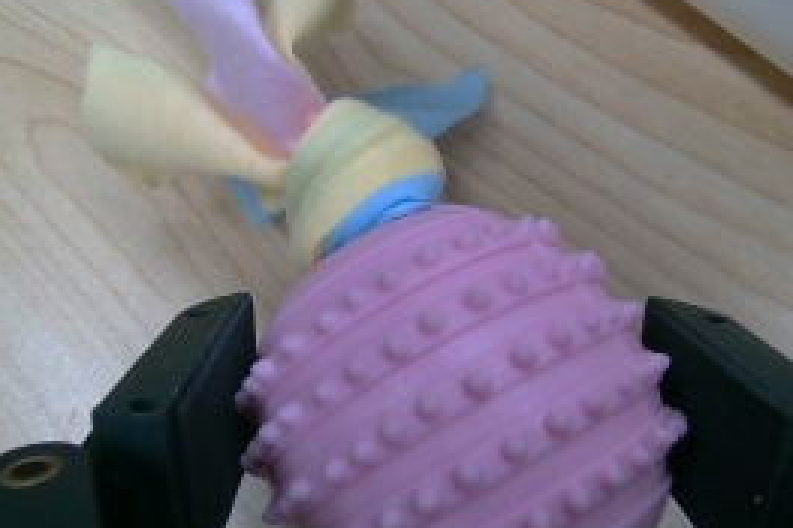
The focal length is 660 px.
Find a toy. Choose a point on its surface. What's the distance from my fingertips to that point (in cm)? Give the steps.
Where the fingertips would meet: pixel (445, 357), depth: about 11.2 cm
Toy: pixel (450, 399), depth: about 6.5 cm
Forward = object depth - fingertip depth = 6.5 - 11.2 = -4.7 cm
Right of the fingertips: about -0.3 cm
Down from the fingertips: about 0.1 cm
Total distance = sqrt(forward^2 + right^2 + down^2) = sqrt((-4.7)^2 + (-0.3)^2 + 0.1^2) = 4.7 cm
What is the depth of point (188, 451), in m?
0.069
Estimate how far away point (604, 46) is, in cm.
13.9
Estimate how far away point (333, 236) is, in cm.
8.5
